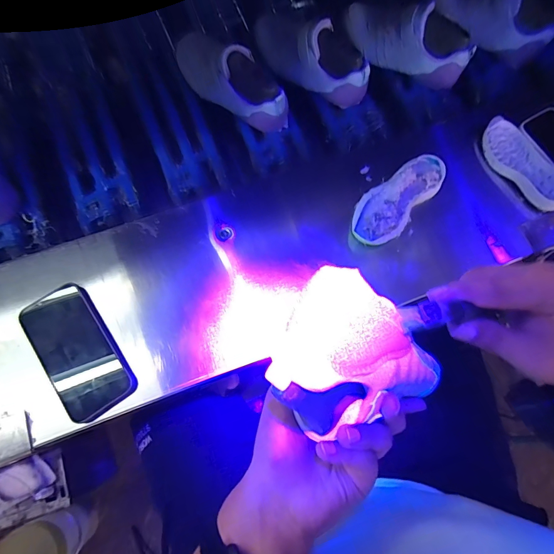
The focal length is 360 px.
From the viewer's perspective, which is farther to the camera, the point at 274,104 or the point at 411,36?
the point at 411,36

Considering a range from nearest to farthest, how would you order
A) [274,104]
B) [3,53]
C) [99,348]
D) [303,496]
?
[303,496]
[99,348]
[274,104]
[3,53]

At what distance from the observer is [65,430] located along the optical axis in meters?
0.417

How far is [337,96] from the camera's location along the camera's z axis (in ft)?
1.970

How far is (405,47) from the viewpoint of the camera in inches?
23.82

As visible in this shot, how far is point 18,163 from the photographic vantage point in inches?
22.40

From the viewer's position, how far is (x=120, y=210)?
553mm

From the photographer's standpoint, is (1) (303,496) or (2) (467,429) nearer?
(1) (303,496)

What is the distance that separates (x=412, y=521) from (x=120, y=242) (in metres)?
0.472

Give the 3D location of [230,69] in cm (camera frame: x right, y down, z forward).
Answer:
(-6.8, -30.7, 53.2)

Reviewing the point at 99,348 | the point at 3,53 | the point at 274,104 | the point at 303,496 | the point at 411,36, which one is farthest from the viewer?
the point at 3,53

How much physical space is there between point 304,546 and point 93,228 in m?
0.500

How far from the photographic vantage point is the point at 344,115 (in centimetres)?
62.1

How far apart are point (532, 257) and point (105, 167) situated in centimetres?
66.4

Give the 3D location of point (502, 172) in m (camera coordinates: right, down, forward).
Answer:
(0.341, -0.158, 0.542)

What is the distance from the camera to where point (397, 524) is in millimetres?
341

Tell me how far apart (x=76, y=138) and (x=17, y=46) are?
0.791ft

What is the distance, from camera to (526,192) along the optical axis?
1.738 feet

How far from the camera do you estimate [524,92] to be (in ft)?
2.262

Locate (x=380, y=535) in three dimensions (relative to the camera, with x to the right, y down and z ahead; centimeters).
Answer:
(9.6, 24.0, 33.3)

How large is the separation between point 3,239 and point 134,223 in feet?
0.686

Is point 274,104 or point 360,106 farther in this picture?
point 360,106

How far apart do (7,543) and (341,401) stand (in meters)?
0.457
